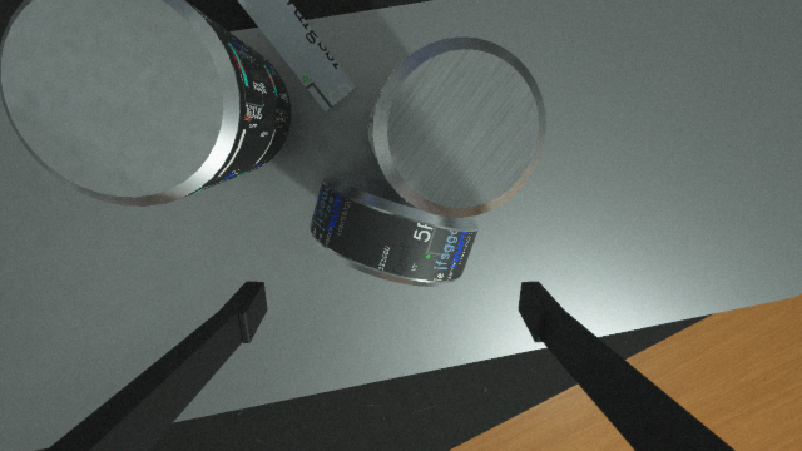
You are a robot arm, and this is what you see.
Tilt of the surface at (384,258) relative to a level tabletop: 9 deg
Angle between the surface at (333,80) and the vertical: 90 deg
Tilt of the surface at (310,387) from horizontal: 0 deg
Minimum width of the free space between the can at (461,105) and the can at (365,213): 0.7 cm
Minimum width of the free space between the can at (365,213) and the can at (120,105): 3.0 cm
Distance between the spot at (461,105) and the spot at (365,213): 7.4 cm
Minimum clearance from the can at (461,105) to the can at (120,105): 4.4 cm
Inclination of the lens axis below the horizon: 75 deg
